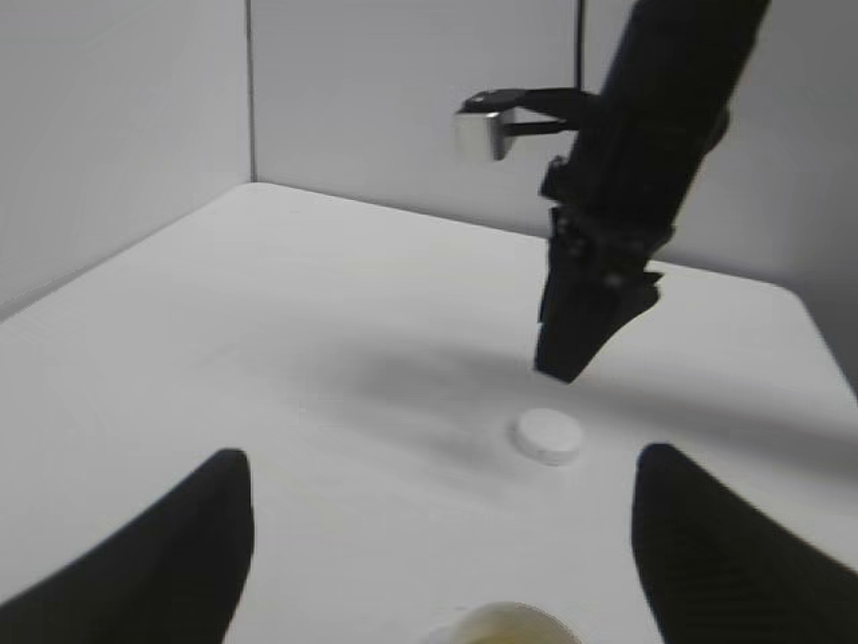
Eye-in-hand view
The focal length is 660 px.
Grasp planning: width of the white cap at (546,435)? 1.5 in.
